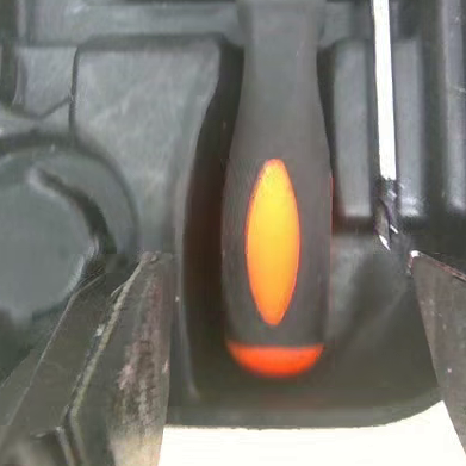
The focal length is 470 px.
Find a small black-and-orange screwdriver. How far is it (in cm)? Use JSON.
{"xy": [274, 240], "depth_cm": 9.9}
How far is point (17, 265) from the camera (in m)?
0.110
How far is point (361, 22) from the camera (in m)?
0.117
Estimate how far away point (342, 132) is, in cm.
11.0
